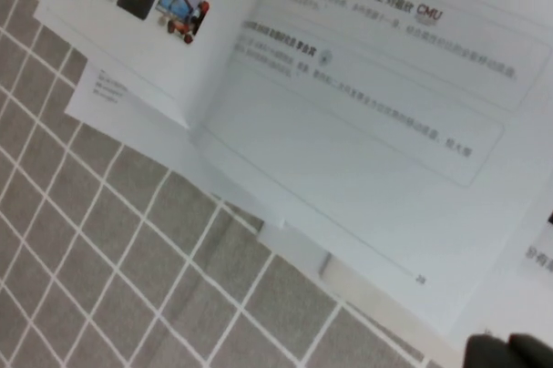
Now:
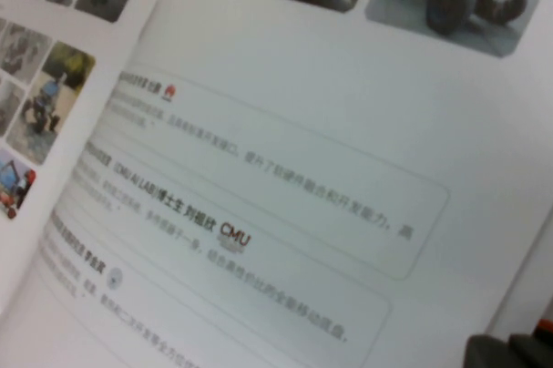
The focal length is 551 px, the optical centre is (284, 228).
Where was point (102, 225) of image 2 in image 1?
[320, 19]
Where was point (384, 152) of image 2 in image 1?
out of view
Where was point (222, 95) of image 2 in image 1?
out of view
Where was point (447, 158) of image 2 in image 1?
out of view
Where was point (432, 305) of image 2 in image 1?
out of view
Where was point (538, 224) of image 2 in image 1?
out of view
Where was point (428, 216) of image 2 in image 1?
out of view
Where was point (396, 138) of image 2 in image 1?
out of view
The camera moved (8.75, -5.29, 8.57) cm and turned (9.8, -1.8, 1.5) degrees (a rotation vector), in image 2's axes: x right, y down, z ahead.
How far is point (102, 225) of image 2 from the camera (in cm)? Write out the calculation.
Same point in image 1: (320, 19)
Lens distortion: small
Corrected for the turn = (320, 19) rotated by (-9.8, 1.8, -1.5) degrees = (331, 120)
Parallax in x = 331 − 102 = 229 px
Pixels from centre = 331 − 284 = 47 px
Depth = (focal length × move right − pixels from centre × move ahead) ÷ parallax = (551 × 8.75 − 47 × 8.57) ÷ 229 = (4821.25 − 402.79) ÷ 229 = 4418.46 ÷ 229 = 19.3 cm
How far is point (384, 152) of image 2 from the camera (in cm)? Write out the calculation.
Same point in image 1: out of view, so can't triangulate
Depth by eye ≈ 13.7 cm
